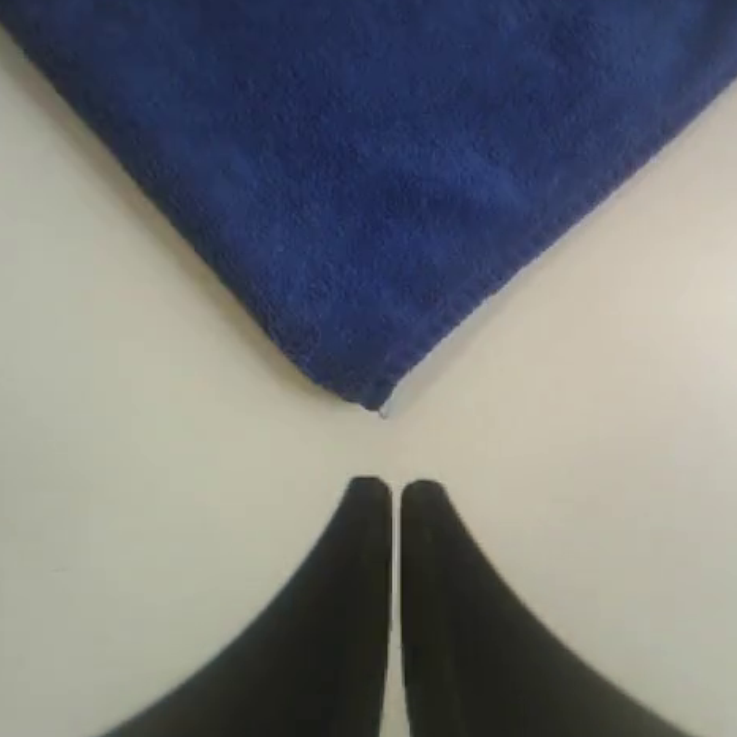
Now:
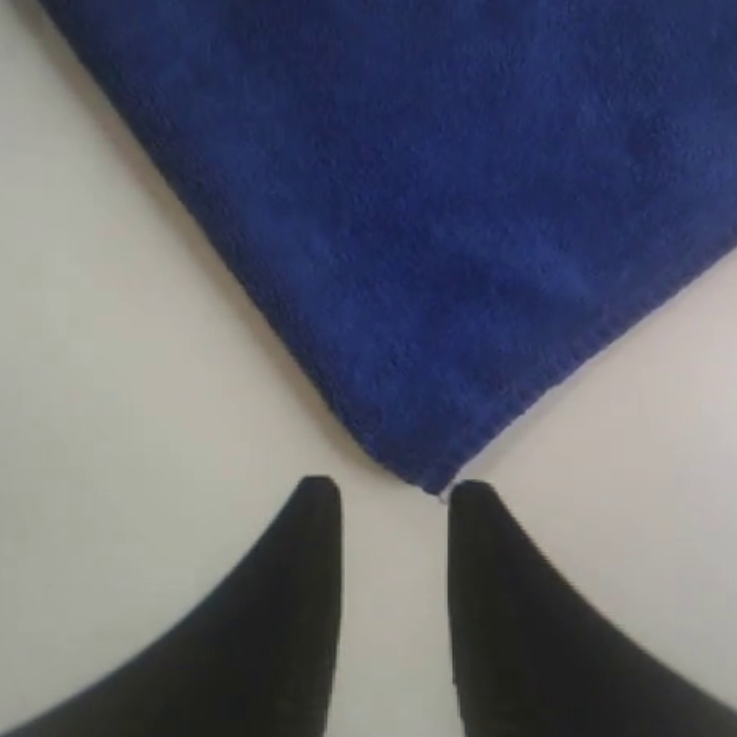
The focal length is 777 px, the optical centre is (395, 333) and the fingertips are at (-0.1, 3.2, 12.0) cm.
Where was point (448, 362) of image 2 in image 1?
[382, 279]
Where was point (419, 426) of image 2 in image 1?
[356, 343]
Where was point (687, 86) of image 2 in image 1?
out of view
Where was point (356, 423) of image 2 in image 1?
[292, 345]
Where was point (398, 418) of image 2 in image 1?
[334, 336]
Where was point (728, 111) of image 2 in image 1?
[651, 6]
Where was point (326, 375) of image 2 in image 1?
[259, 300]
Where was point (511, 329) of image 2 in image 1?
[444, 242]
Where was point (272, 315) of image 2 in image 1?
[198, 242]
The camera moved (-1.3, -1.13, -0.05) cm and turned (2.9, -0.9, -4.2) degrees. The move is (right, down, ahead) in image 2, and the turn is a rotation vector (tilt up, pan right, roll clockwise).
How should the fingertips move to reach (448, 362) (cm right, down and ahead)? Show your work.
Match in image 1: (382, 279)
Lens distortion: small
Without the rotation = (382, 279) rotated by (-2.9, 0.9, 4.2) degrees = (397, 318)
Shift in x = 397 - 448 = -51 px
Pixels from centre = 397 - 395 = 2 px
Depth = (focal length · move right - pixels from centre · move ahead) / shift = (777 · (-1.3) - 2 · (-0.05)) / (-51) = (-1010.1 - (-0.1)) / (-51) = -1010 / (-51) = 19.8 cm
Right of the camera = (x - centre x) · depth / focal length = (448 - 395) · 19.8 / 777 = 1.4 cm
Down from the camera = (y - centre y) · depth / focal length = (362 - 333) · 19.8 / 777 = 0.7 cm
Offset = (right, down, depth) - fingertips = (1.4, 0.7, 19.8) - (-0.1, 3.2, 12.0) = (1.5, -2.5, 7.8) cm
If I closed now, would that point be between the fingertips? no
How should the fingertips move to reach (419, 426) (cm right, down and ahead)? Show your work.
Match in image 1: (356, 343)
Lens distortion: small
Without the rotation = (356, 343) rotated by (-2.9, 0.9, 4.2) degrees = (366, 380)
Shift in x = 366 - 419 = -53 px
Pixels from centre = 366 - 395 = -29 px
Depth = (focal length · move right - pixels from centre · move ahead) / shift = (777 · (-1.3) - (-29) · (-0.05)) / (-53) = (-1010.1 - 1.45) / (-53) = -1011.55 / (-53) = 19.1 cm
Right of the camera = (x - centre x) · depth / focal length = (419 - 395) · 19.1 / 777 = 0.6 cm
Down from the camera = (y - centre y) · depth / focal length = (426 - 333) · 19.1 / 777 = 2.3 cm
Offset = (right, down, depth) - fingertips = (0.6, 2.3, 19.1) - (-0.1, 3.2, 12.0) = (0.7, -0.9, 7.1) cm
If I closed now, would that point be between the fingertips? no
